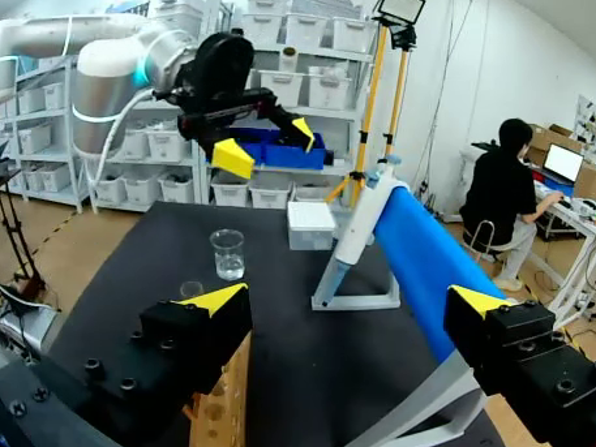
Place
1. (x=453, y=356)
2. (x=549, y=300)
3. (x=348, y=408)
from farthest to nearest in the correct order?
1. (x=549, y=300)
2. (x=348, y=408)
3. (x=453, y=356)

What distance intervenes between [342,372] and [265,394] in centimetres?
11.8

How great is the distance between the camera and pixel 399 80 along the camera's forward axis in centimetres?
176.7

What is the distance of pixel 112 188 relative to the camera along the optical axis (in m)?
1.941

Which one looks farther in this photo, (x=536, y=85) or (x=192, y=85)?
(x=536, y=85)

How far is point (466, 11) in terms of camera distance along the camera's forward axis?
1.681 meters

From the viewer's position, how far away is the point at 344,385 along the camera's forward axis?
34.5 cm

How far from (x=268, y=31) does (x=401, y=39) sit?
0.977 m

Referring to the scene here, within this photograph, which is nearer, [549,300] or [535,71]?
[549,300]

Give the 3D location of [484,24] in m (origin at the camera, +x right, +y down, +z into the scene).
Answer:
(1.782, -1.987, 1.722)

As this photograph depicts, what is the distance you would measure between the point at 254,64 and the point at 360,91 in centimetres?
90.8

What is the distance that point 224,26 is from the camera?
5.758ft

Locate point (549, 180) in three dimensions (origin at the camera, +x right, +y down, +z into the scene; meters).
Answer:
(1.661, -0.242, 1.250)

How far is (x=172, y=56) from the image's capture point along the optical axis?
28.7 cm

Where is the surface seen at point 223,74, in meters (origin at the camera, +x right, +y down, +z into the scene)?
(-0.091, -0.163, 0.272)

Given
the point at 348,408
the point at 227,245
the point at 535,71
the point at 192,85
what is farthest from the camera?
the point at 535,71

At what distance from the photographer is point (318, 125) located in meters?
2.303

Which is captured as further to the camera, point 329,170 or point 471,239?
point 329,170

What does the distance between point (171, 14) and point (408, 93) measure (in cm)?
210.0

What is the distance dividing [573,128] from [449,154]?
7.500 ft

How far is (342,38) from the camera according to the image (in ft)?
4.926

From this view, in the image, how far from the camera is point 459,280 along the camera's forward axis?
0.165 metres

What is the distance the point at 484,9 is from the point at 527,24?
2.242ft
